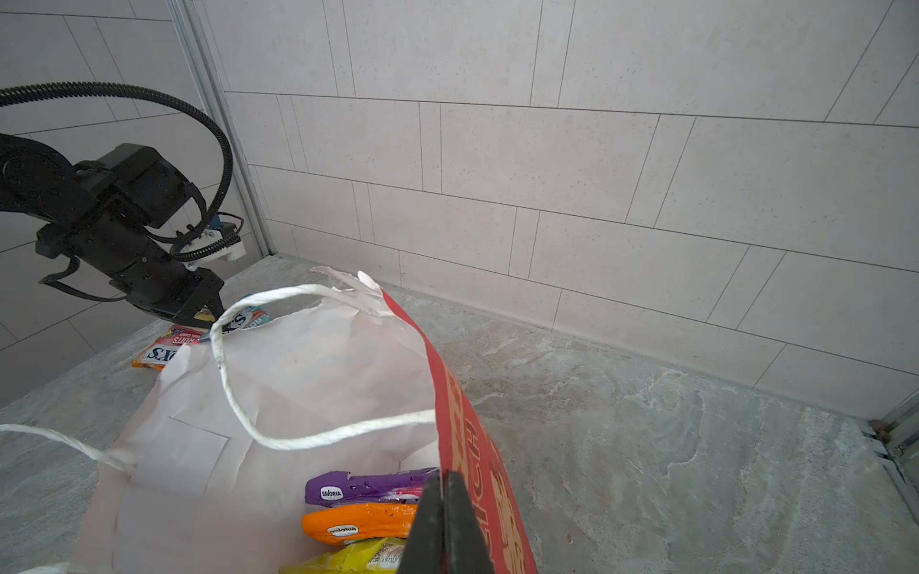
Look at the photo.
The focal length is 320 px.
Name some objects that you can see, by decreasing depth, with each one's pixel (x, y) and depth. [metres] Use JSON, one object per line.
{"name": "purple snack package", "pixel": [337, 488], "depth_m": 0.258}
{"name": "orange snack package", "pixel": [338, 525], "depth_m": 0.243}

